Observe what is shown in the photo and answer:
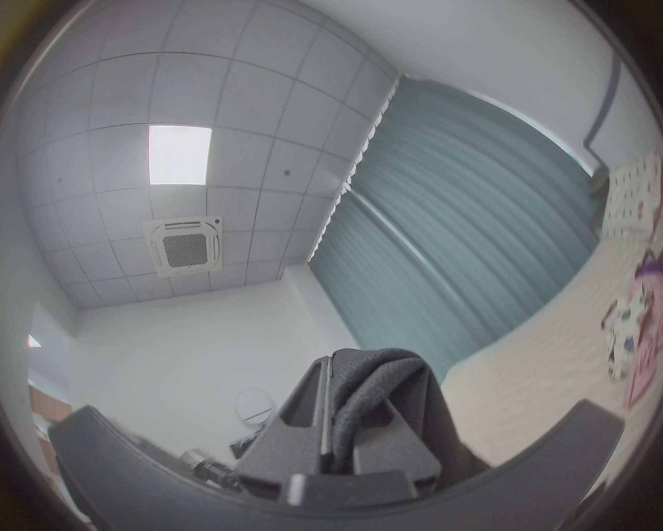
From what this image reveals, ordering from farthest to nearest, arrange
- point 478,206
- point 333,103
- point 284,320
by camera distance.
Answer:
1. point 284,320
2. point 333,103
3. point 478,206

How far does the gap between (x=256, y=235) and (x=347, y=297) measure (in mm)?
1613

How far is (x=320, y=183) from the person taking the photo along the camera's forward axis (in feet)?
7.471

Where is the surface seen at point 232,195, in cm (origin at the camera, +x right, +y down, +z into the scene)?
(-108.4, -76.8, 173.6)

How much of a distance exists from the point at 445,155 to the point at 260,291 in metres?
3.209

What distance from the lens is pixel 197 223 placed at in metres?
1.692

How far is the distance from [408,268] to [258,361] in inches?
89.53

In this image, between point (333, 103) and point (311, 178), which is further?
point (311, 178)

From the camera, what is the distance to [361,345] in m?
2.543

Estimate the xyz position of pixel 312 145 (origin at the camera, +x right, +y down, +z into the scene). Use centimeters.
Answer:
(-20.7, -136.5, 179.1)

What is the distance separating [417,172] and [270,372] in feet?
9.950

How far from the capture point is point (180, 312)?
6.830 ft

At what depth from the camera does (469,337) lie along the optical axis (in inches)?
56.06

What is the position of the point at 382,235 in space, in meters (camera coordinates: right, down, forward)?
(0.623, -0.361, 2.120)

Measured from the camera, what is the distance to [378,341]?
2.348 meters

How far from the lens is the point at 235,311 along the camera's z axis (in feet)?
8.261

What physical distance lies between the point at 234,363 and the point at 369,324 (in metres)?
1.937

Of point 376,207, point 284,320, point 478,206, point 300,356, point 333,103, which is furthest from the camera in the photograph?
point 284,320

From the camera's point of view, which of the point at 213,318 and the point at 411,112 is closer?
the point at 411,112

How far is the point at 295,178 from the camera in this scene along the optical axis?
202.3cm

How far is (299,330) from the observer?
274.3cm

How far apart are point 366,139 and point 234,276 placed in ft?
9.149

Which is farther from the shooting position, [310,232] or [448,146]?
[310,232]
